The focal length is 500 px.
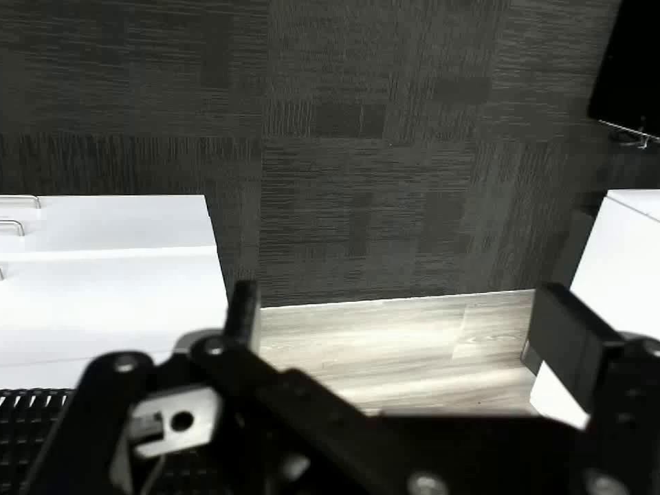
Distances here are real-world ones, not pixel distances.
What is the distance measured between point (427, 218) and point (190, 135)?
687 millimetres

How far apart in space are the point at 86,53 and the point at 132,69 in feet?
0.295

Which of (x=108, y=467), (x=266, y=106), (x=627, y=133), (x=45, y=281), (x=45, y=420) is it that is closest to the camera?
(x=108, y=467)

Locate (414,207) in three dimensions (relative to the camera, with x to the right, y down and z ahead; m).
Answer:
(0.230, -0.109, 1.406)

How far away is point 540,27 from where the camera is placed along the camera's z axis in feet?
4.169

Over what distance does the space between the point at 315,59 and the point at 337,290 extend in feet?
2.093

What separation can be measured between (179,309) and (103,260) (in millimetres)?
184

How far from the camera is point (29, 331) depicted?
605mm

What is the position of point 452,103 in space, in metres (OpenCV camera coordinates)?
(0.308, -0.363, 1.293)

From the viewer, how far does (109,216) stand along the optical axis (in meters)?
0.923

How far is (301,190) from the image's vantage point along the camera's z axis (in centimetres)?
127.6

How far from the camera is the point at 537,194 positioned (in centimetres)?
151.6

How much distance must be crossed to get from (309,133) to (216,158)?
22.9 centimetres

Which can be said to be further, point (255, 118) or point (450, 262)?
point (450, 262)

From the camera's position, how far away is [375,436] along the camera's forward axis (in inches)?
3.18

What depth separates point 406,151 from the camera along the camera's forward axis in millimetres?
1316

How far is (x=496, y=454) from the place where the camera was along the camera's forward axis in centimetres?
8.8

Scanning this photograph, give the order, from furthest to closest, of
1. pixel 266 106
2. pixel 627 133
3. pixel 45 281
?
pixel 627 133 → pixel 266 106 → pixel 45 281

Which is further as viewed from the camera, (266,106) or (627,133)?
(627,133)

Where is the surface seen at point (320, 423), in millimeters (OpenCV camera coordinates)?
(-2, 30, 85)

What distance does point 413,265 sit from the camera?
1.502 meters

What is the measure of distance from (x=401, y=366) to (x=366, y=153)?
74.4cm

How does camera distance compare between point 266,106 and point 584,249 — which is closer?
point 266,106
